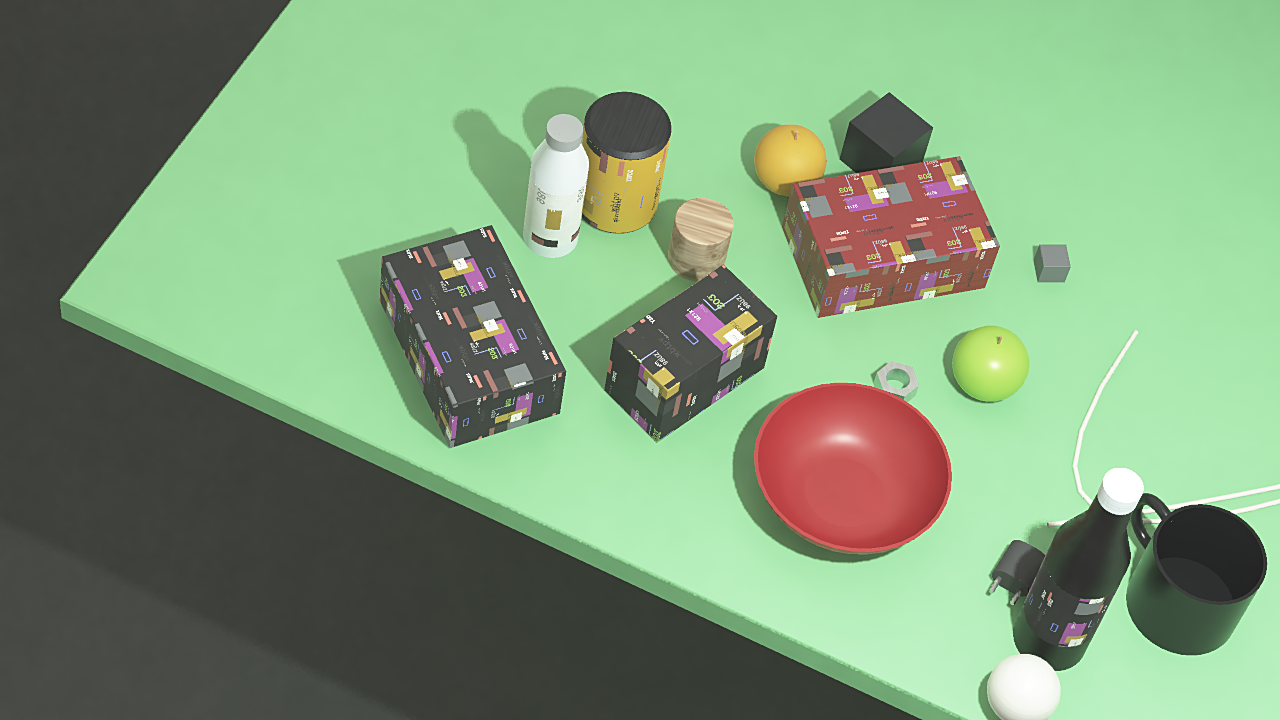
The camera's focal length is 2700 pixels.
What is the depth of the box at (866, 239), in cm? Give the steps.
True size ≈ 17.0 cm
Edge pixels: (792, 253), (987, 218)
Apparent size = √((987 - 792)² + (253 - 218)²) = 198 px
Depth = focal length × true size / apparent size = 2700 × 17.0 / 198 = 231.8 cm
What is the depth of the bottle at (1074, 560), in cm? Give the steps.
True size ≈ 5.8 cm
Edge pixels: (1049, 548), (1119, 583)
Apparent size = √((1119 - 1049)² + (583 - 548)²) = 78 px
Depth = focal length × true size / apparent size = 2700 × 5.8 / 78 = 200.8 cm
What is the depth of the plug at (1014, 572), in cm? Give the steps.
True size ≈ 4.1 cm
Edge pixels: (1006, 589), (1030, 545)
Apparent size = √((1030 - 1006)² + (589 - 545)²) = 50 px
Depth = focal length × true size / apparent size = 2700 × 4.1 / 50 = 221.4 cm
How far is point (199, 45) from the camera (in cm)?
324.7
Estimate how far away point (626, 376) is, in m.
2.199
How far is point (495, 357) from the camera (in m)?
2.174
